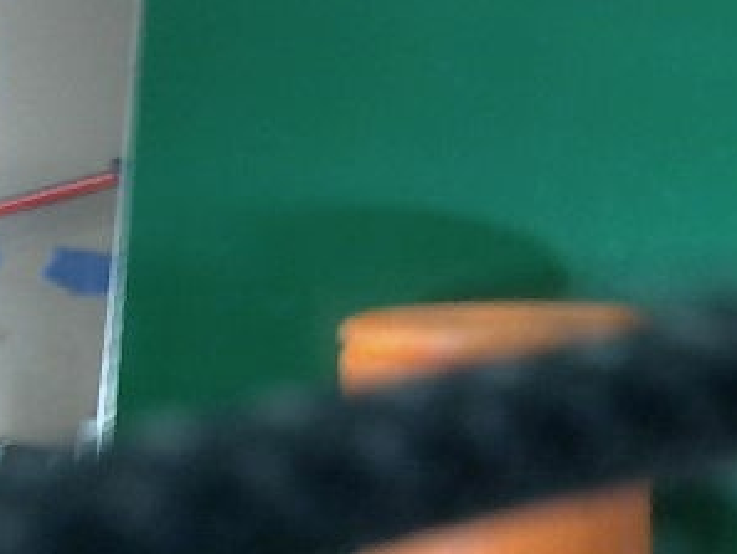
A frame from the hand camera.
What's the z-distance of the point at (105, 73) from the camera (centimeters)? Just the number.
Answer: 25.5
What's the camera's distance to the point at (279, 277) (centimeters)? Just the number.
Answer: 18.8
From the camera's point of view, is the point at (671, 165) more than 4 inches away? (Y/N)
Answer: Y.
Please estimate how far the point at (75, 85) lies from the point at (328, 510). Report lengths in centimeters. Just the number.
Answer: 13.2
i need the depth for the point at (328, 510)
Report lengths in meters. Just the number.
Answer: 0.160
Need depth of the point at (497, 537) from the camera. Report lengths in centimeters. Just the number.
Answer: 16.2
